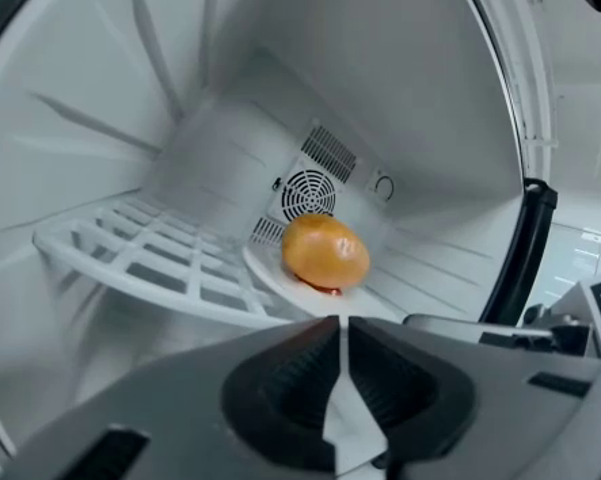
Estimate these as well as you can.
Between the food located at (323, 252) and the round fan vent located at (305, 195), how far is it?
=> About 13.2 cm
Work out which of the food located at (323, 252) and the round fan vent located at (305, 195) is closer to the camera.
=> The food
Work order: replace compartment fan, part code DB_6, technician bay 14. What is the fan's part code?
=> The fan's part code is DB_6.
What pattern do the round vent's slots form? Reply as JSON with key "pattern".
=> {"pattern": "concentric rings"}
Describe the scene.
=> A gripper with black fingers points into a white, fridge-like compartment. A rounded orange item sits on a white plate-like surface, beside a white grid shelf. Vents with dark slots are on the back wall.
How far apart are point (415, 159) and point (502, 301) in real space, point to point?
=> About 24.3 cm
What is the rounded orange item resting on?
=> A white plate-like surface
